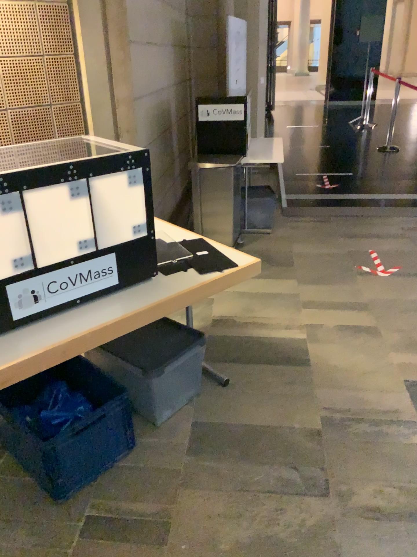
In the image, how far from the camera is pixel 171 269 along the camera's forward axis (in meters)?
1.94

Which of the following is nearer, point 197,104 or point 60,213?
point 60,213

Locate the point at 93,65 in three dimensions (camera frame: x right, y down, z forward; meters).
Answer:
(-0.67, -1.21, 2.70)

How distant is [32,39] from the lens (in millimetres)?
2416

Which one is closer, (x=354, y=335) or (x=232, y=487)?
(x=232, y=487)

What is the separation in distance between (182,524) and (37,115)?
214 centimetres

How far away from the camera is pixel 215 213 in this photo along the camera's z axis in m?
3.91

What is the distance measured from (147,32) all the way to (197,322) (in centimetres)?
272

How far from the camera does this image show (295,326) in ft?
9.52

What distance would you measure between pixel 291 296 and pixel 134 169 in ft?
6.17

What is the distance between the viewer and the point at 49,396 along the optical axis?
6.91ft

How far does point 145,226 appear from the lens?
5.92 feet

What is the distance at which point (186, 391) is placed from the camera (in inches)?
90.1

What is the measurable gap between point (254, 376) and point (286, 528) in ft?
2.94

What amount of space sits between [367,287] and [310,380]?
1.20m

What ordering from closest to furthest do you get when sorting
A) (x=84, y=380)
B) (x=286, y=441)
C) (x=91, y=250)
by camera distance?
(x=91, y=250)
(x=286, y=441)
(x=84, y=380)

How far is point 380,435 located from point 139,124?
3213 millimetres

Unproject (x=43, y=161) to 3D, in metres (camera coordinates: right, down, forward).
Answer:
(-0.54, -0.37, 1.53)

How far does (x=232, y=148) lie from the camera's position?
171 inches

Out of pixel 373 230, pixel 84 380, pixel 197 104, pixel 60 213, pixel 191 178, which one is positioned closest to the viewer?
pixel 60 213

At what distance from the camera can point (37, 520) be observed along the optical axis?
1735 mm

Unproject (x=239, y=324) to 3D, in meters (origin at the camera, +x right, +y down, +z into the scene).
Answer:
(0.20, 0.33, 2.95)

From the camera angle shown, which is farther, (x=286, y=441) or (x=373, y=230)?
(x=373, y=230)
